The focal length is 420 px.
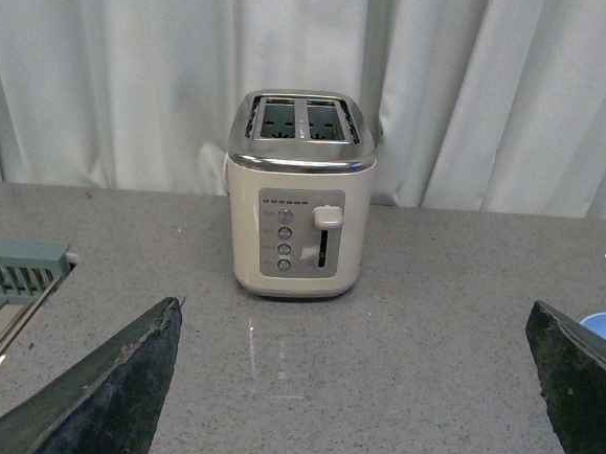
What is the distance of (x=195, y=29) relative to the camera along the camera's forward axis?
58.1 centimetres

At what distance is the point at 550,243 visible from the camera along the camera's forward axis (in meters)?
0.64

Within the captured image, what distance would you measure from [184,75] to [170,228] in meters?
0.22

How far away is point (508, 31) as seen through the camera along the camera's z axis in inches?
21.18

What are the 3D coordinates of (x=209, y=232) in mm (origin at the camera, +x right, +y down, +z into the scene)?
(-135, 9, 612)

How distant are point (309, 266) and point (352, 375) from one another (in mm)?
120

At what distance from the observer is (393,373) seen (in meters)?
0.41

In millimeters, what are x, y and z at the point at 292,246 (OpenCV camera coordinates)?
(-11, 20, 435)

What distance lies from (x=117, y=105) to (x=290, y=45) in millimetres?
279

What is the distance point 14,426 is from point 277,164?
340 mm

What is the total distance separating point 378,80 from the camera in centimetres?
61.2

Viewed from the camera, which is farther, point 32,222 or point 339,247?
point 32,222

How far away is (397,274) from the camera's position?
1.798 feet

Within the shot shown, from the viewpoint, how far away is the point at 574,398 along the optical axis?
3.16 inches

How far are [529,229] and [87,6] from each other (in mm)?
734

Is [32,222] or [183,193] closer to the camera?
[32,222]

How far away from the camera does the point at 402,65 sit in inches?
22.24

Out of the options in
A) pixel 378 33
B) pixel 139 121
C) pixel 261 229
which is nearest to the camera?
pixel 261 229

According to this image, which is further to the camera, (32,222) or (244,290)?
(32,222)

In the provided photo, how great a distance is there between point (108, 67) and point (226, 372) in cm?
47.8

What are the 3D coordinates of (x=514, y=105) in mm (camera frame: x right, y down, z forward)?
(312, -180, 610)

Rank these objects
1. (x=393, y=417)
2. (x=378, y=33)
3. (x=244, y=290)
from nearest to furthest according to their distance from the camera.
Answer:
(x=393, y=417) < (x=244, y=290) < (x=378, y=33)

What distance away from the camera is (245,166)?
1.309 ft
